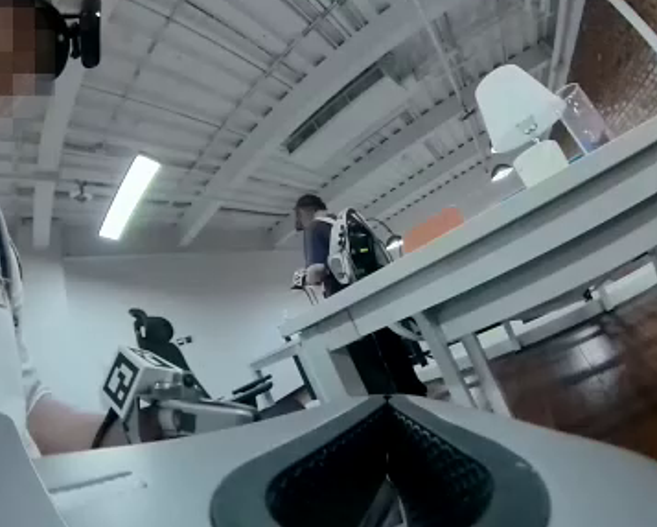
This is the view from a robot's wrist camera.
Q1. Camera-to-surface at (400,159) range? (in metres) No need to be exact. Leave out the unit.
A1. 4.5

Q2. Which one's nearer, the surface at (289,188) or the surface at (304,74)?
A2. surface at (304,74)

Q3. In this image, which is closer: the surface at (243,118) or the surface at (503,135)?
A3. surface at (503,135)

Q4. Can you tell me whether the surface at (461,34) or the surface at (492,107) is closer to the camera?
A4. surface at (492,107)

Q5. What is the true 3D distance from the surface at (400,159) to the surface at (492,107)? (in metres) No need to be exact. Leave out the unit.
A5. 4.2

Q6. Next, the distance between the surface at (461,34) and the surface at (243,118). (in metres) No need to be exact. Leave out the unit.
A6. 2.5

